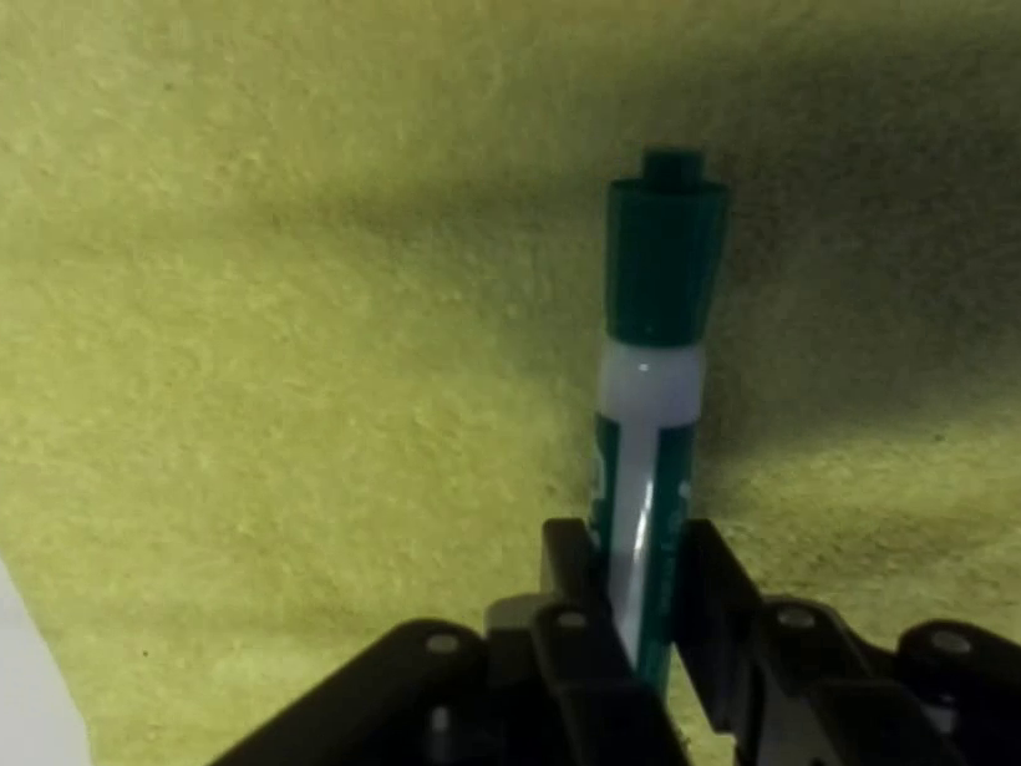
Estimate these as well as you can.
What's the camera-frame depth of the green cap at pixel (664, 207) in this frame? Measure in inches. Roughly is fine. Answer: 5 in
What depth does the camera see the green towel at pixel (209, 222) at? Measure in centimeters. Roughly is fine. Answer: 18 cm
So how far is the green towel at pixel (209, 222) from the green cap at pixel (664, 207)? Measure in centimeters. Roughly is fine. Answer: 9 cm
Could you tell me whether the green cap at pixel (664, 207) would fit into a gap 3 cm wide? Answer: yep
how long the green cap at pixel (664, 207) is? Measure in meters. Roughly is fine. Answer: 0.03 m
